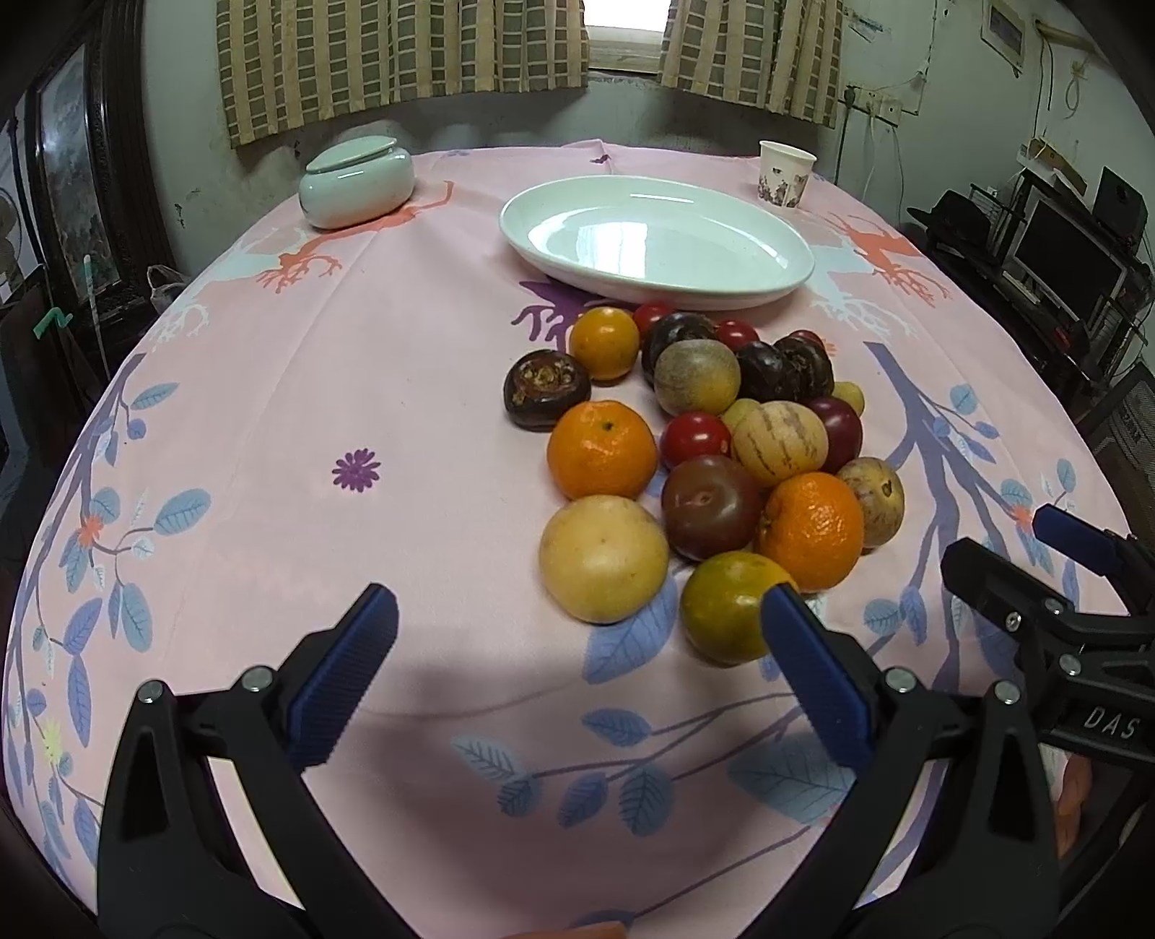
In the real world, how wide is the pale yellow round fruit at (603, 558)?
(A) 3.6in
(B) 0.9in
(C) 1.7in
C

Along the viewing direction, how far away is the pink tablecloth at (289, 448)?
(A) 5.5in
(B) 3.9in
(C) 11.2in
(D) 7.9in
D

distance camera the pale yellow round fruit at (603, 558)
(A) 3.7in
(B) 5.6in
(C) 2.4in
B

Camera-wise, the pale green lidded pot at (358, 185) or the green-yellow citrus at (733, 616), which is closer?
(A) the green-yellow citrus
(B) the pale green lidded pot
A

